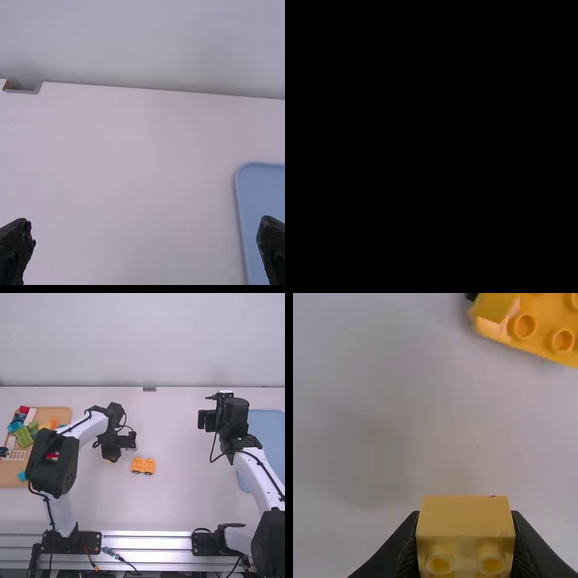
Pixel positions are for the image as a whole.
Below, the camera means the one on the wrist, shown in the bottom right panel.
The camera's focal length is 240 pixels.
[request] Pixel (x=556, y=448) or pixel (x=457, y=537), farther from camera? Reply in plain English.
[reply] I think pixel (x=556, y=448).
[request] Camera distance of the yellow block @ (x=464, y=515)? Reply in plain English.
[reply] Roughly 8.4 centimeters.
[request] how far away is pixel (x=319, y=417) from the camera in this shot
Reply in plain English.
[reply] The camera is 11.9 centimeters from pixel (x=319, y=417).
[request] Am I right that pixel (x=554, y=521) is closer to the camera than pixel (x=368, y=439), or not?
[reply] No.
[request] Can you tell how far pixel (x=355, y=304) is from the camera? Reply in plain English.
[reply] About 10.1 centimeters from the camera.
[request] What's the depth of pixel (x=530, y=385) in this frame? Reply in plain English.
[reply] The camera is 11.7 centimeters from pixel (x=530, y=385).
